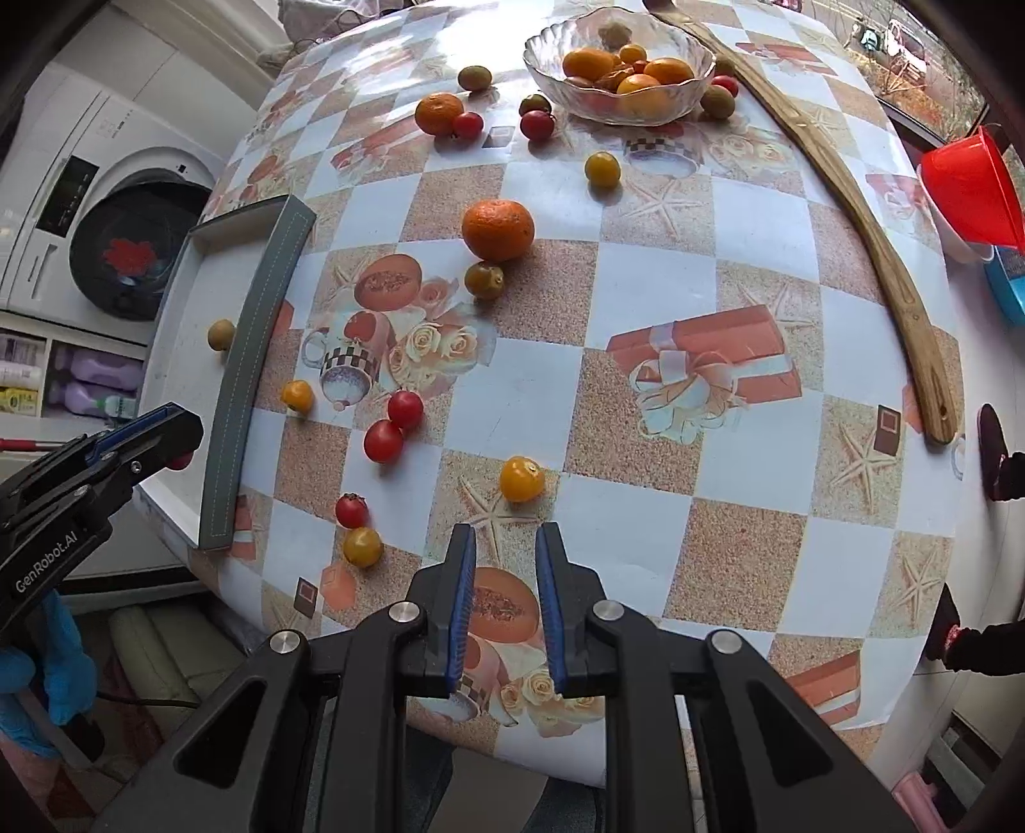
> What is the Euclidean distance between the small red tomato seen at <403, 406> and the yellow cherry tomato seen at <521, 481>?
7.4 cm
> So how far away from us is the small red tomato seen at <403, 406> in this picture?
20.4 cm
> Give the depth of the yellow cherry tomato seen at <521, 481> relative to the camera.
18.3 cm
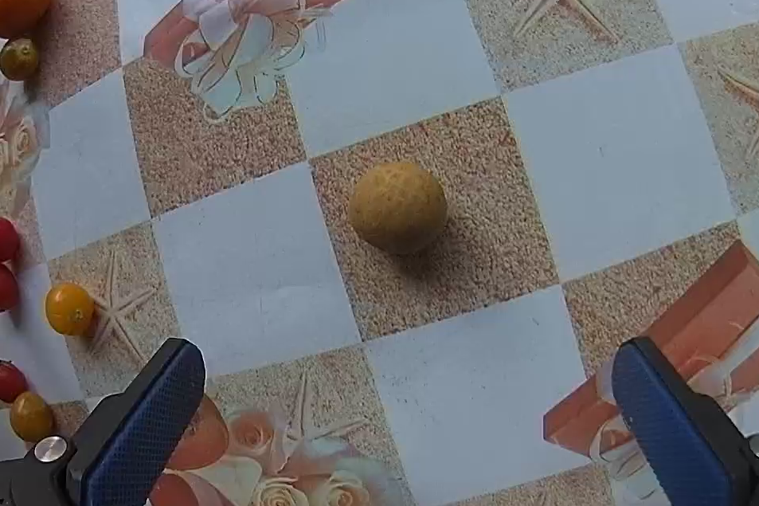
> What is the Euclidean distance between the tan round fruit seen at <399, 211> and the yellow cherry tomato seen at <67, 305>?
13.6 cm
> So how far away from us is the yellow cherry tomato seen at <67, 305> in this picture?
15.3 cm
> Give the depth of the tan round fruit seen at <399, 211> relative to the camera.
13.0 cm
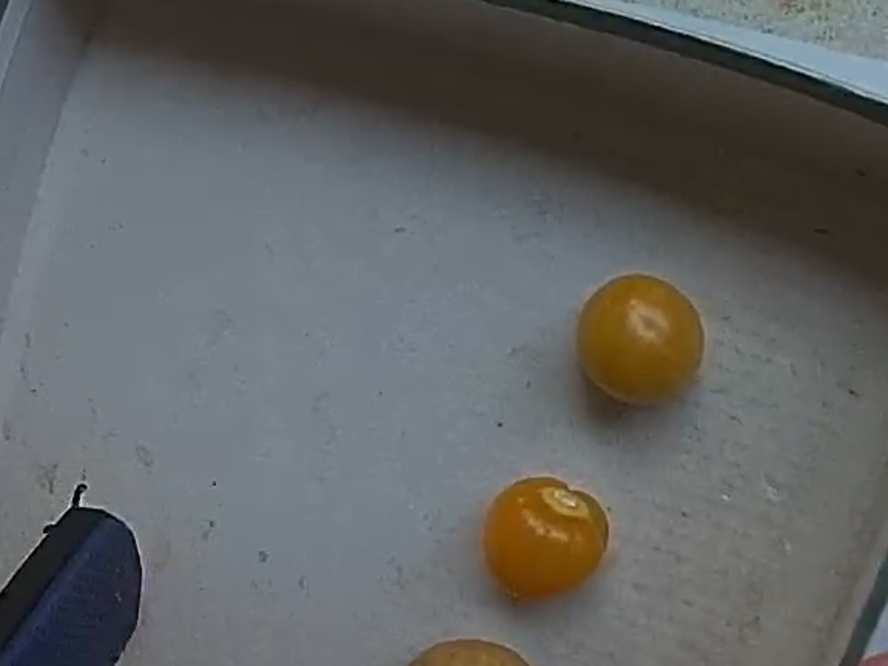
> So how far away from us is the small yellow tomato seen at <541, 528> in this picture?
15.3 cm
